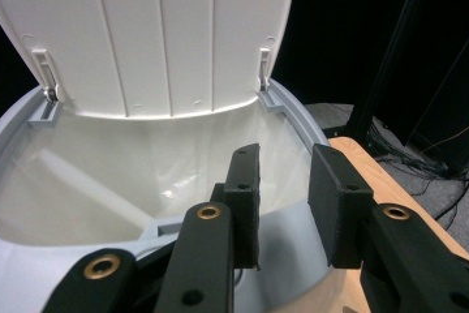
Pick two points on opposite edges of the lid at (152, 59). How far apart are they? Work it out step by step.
Real size ~ 16.0 cm
Edges: (24, 59), (274, 59)
Apparent size = 274 - 24 = 250 px
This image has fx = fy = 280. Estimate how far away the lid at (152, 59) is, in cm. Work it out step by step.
Depth = focal length * real size / apparent size = 280 * 16.0 / 250 = 17.9 cm
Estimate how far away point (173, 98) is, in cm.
21.6
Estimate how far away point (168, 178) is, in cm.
29.9
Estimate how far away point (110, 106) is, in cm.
20.6
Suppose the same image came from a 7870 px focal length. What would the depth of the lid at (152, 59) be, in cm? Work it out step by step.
Depth = focal length * real size / apparent size = 7870 * 16.0 / 250 = 503.7 cm
